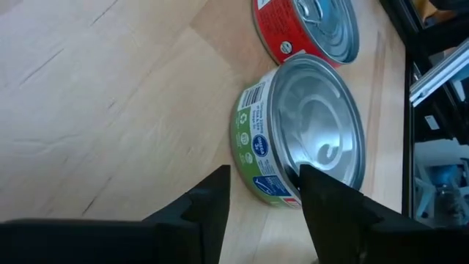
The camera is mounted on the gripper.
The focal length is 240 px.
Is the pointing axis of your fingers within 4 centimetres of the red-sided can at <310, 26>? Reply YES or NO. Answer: NO.
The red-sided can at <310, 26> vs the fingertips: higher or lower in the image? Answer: Higher.
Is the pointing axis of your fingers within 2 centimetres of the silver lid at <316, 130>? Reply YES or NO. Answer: NO.
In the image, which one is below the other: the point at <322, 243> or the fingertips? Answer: The point at <322, 243>.
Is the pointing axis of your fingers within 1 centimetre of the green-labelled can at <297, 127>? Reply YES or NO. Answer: NO.
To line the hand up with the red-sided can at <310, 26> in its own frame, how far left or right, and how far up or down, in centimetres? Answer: right 3.5, up 6.8
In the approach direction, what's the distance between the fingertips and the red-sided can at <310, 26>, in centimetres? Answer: 6.1
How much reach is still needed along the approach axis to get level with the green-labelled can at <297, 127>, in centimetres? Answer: 1.4
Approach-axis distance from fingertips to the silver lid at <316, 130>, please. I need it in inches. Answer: 0.8
